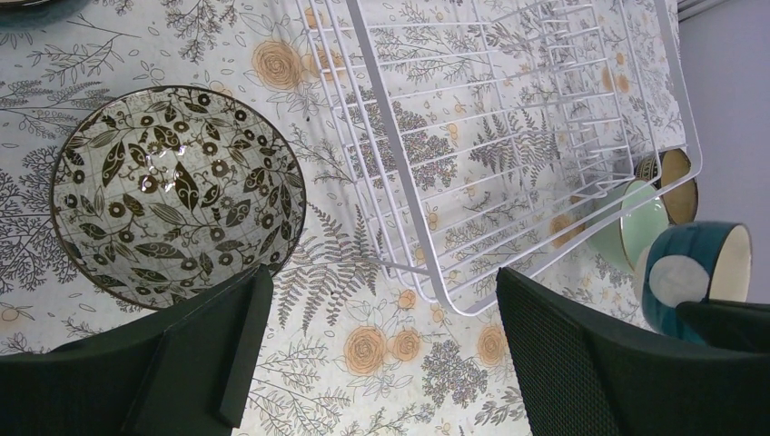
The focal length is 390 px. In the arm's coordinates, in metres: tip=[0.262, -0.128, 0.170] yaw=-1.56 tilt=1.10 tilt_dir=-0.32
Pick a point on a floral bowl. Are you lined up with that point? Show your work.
Floral bowl: at (177, 195)
Going straight down, the gripper lands at: (265, 271)
Offset right in the picture ≈ -0.062 m
Offset up in the picture ≈ 0.046 m
Picture right, in the arm's axes = (cos(yaw), sin(yaw)) = (cos(-1.56), sin(-1.56)) = (0.011, -1.000)
Picture up, in the arm's axes = (-sin(yaw), cos(yaw)) = (1.000, 0.011)
Move = offset right * picture right + offset up * picture up = -0.062 * (0.011, -1.000) + 0.046 * (1.000, 0.011) = (0.045, 0.063) m
Target = tip + move = (0.262, -0.128) + (0.045, 0.063) = (0.307, -0.065) m
Length of the move = sqrt(0.045^2 + 0.063^2) = 0.077 m
Lined up (within 0.02 m)? 0.077 >= 0.02, so no
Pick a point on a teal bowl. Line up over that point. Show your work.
Teal bowl: at (695, 272)
Going straight down, the gripper lands at: (265, 271)
Offset right in the picture ≈ 0.288 m
Offset up in the picture ≈ 0.000 m
Picture right, in the arm's axes = (cos(yaw), sin(yaw)) = (cos(-1.56), sin(-1.56)) = (0.011, -1.000)
Picture up, in the arm's axes = (-sin(yaw), cos(yaw)) = (1.000, 0.011)
Move = offset right * picture right + offset up * picture up = 0.288 * (0.011, -1.000) + 0.000 * (1.000, 0.011) = (0.003, -0.288) m
Target = tip + move = (0.262, -0.128) + (0.003, -0.288) = (0.265, -0.416) m
Length of the move = sqrt(0.003^2 + (-0.288)^2) = 0.288 m
Lined up before the move (within 0.02 m)? 0.288 >= 0.02, so no
